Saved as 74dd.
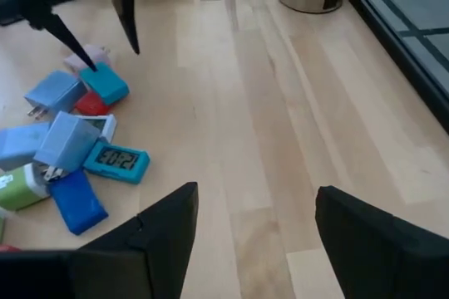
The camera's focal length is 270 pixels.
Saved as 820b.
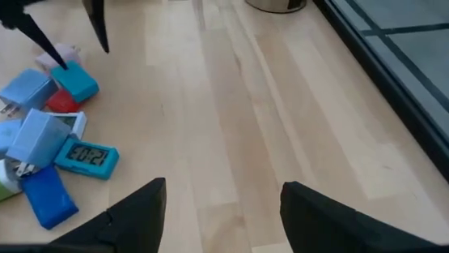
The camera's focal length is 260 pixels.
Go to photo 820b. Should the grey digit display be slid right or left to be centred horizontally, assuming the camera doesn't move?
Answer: Right.
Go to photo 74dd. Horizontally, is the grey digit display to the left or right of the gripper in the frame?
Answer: Left.
